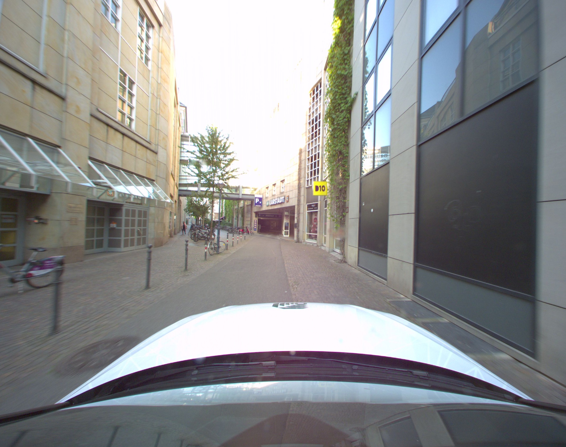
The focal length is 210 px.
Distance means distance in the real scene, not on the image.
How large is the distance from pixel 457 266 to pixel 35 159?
36.1 feet

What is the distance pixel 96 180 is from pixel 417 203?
11239 millimetres

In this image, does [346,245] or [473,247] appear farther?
[346,245]

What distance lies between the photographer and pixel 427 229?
12.8 ft

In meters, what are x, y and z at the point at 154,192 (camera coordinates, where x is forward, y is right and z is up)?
(12.26, -7.70, 1.71)

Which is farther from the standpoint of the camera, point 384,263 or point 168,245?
point 168,245

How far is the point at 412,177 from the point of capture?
4333 millimetres

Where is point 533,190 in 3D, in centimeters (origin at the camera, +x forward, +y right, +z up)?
(225, 262, 33)

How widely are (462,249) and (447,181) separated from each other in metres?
1.10

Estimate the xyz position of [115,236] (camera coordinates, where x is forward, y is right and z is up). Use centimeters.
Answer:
(1023, -828, -70)

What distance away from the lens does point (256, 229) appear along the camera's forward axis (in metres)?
31.9

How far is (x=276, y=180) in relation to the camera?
2365 centimetres

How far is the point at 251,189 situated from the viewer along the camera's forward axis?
28732mm

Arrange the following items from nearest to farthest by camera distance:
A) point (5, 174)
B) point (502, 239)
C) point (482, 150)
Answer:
point (502, 239) < point (482, 150) < point (5, 174)

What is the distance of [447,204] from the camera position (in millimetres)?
3420

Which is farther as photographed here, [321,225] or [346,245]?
[321,225]

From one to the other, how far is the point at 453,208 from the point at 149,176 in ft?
44.2

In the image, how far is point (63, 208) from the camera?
7.02 m

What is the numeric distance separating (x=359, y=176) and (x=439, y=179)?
3.76 metres

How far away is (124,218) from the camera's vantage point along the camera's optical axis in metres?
10.3

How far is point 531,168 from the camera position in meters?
2.23

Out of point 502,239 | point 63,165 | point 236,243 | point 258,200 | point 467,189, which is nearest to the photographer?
point 502,239

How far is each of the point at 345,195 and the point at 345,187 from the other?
32cm
